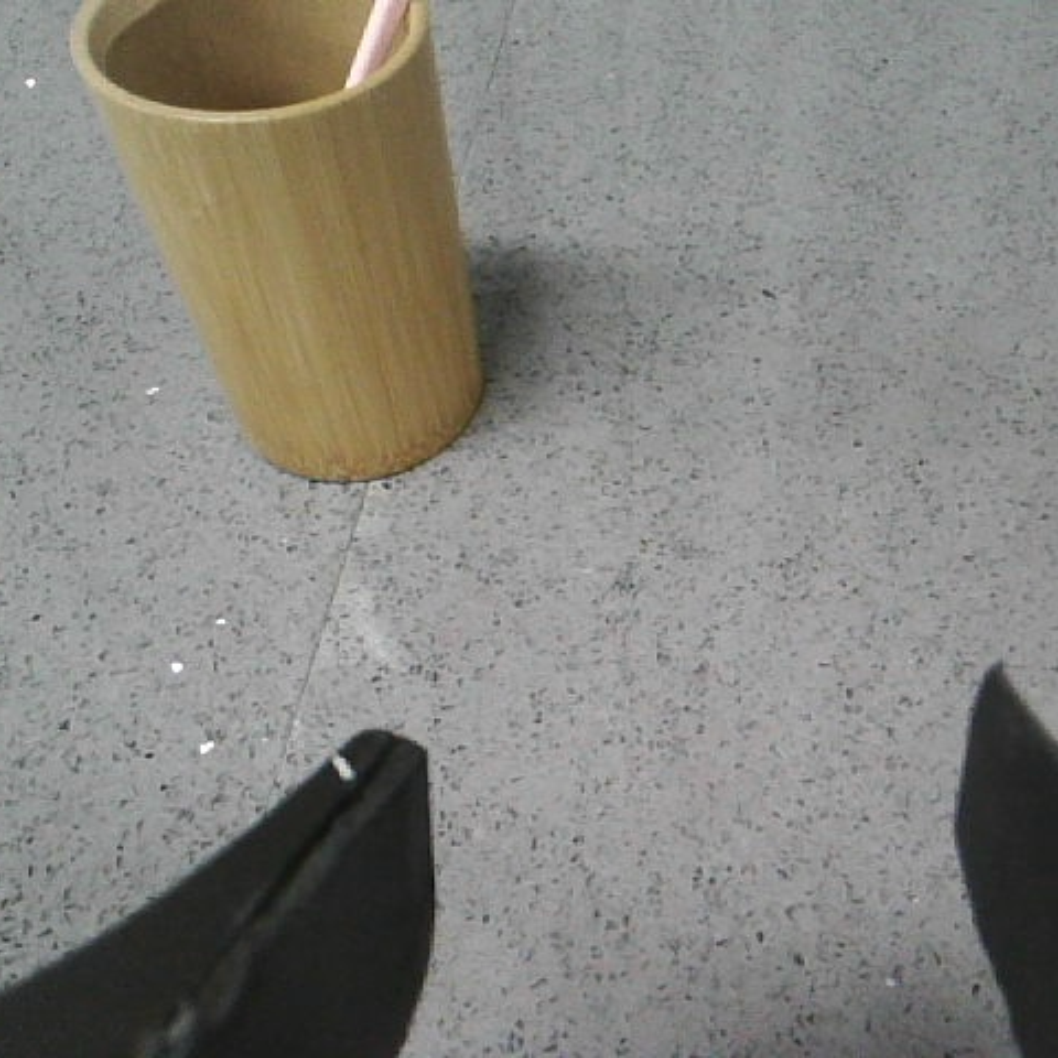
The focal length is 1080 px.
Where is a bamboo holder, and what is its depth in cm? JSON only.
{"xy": [300, 265], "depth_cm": 27.0}
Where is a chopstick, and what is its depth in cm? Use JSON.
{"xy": [378, 38], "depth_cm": 27.4}
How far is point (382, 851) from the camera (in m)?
0.100
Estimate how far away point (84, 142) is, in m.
0.441
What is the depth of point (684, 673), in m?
0.304
